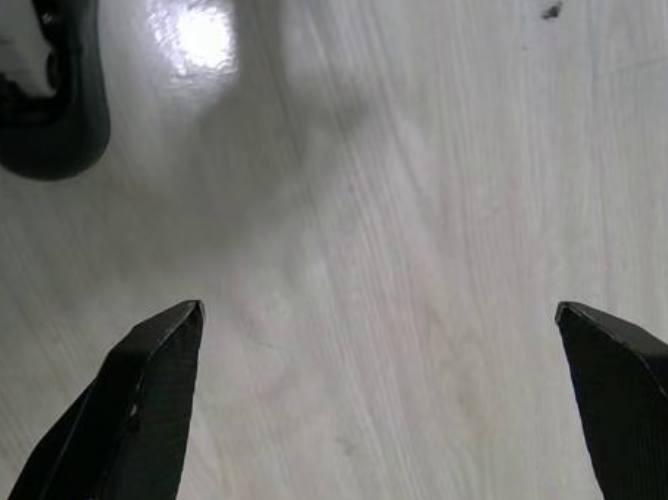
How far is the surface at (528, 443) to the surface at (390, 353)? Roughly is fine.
164 mm.
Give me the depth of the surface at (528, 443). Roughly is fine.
515 mm.
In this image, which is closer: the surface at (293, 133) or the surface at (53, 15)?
The surface at (53, 15).
